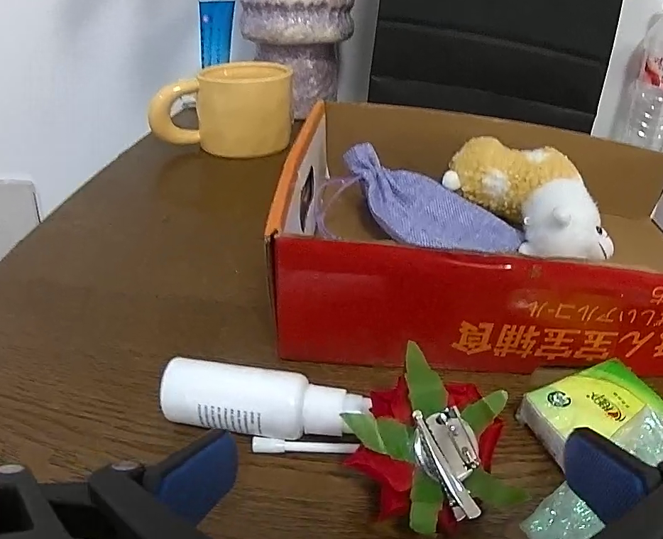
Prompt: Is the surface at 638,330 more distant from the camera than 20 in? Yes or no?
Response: No

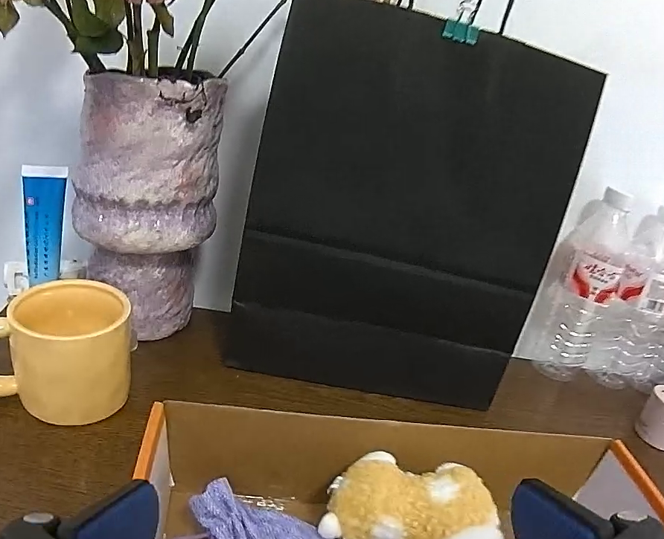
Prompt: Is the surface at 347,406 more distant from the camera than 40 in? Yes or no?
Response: No

